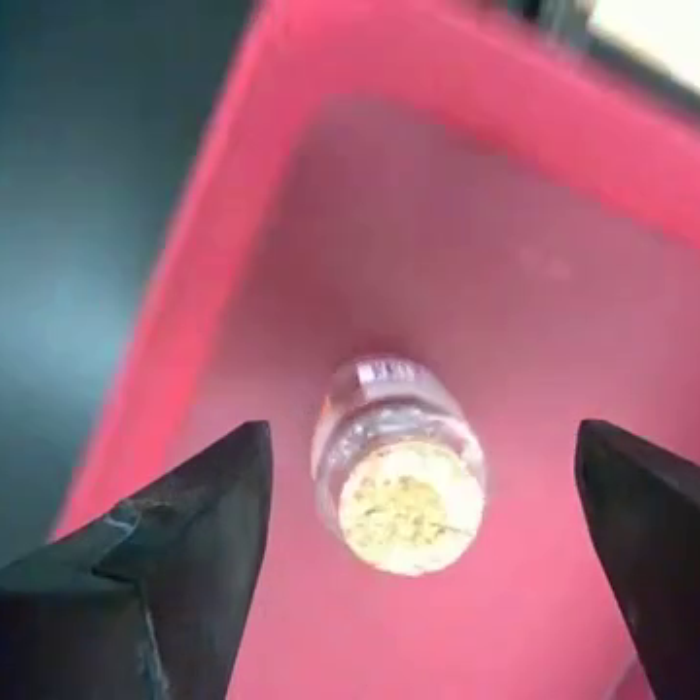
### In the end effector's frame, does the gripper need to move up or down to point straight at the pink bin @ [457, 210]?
up

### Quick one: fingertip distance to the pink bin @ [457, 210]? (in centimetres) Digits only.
9.4

